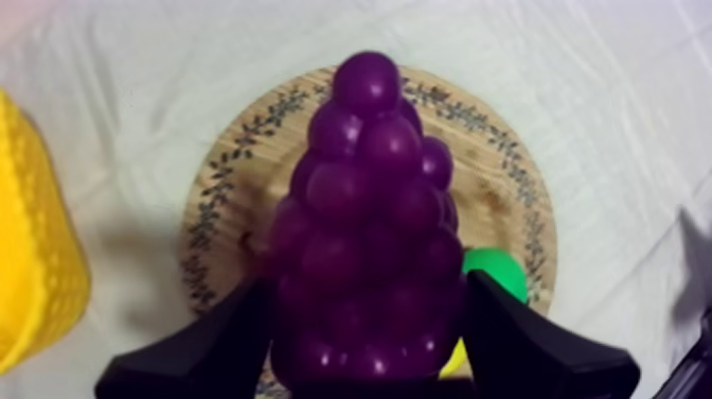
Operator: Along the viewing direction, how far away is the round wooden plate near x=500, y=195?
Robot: I'd estimate 348 millimetres.
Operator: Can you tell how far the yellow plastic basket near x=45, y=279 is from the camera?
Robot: Somewhere near 202 millimetres.
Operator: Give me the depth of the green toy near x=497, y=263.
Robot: It's roughly 291 millimetres from the lens.
